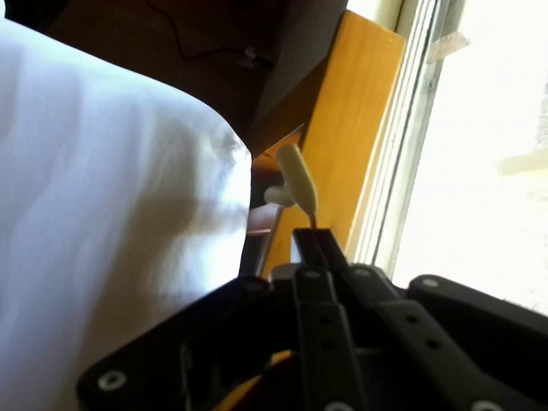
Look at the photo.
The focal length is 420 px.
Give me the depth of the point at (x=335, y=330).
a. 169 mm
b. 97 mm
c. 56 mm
b
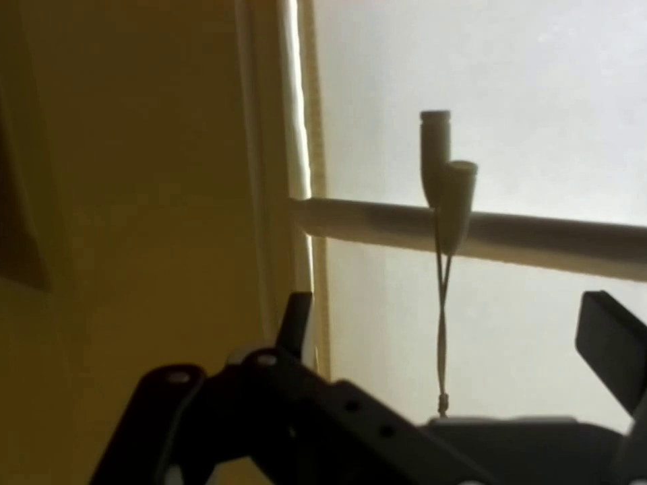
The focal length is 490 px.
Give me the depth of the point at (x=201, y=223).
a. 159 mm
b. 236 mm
b
